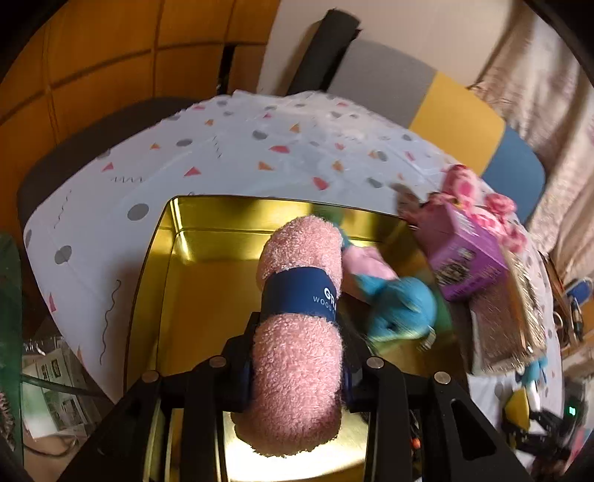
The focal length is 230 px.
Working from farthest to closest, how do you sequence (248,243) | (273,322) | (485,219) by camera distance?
(485,219), (248,243), (273,322)

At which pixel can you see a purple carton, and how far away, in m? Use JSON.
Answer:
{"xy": [460, 252], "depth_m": 0.201}

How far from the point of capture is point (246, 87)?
0.983m

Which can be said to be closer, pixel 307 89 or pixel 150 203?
pixel 150 203

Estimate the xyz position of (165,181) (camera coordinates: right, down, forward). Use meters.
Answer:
(-0.184, -0.109, 0.272)

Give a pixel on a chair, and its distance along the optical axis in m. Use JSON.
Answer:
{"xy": [446, 100], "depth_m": 0.585}

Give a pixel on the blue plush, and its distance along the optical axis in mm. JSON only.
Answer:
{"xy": [401, 312], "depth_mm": 174}

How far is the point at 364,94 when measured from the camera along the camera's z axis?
2.346ft

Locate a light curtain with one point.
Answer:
[550, 93]

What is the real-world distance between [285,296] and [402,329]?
5.44 inches

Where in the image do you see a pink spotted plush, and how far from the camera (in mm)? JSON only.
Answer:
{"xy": [464, 185], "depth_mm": 258}

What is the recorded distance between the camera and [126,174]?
0.866 ft

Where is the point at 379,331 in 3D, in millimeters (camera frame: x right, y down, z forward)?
(80, 68, 195)

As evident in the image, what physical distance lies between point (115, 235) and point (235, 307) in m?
0.171

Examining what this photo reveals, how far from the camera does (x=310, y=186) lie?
32.7cm

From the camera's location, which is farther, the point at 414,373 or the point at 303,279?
the point at 414,373

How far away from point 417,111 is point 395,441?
1.004 meters

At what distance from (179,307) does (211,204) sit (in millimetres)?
105

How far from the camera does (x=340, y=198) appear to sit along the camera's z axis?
1.072ft

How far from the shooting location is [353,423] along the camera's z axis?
0.521ft

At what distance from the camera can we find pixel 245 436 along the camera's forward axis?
0.065 metres

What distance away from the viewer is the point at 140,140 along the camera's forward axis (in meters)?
0.323

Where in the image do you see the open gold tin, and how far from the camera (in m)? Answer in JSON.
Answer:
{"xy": [167, 237], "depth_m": 0.196}
